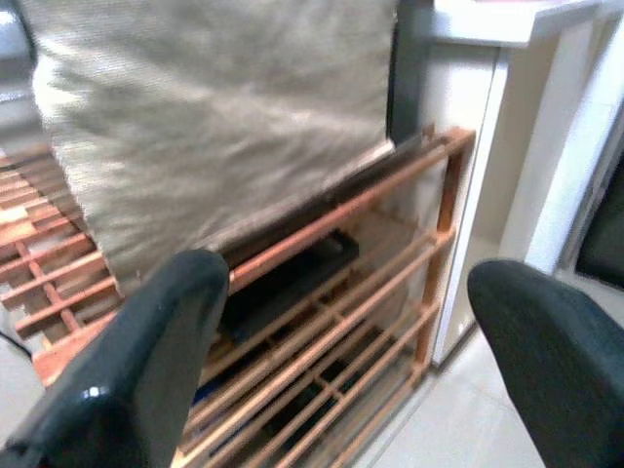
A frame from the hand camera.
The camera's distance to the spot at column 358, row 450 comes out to 82.5 cm.
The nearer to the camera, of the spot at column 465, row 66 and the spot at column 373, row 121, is the spot at column 373, row 121.
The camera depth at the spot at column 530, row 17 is 48.5 cm.
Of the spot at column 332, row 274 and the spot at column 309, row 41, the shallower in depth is the spot at column 309, row 41.
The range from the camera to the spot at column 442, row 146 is 58.8 cm.
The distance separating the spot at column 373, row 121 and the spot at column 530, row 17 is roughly 25.6 cm.
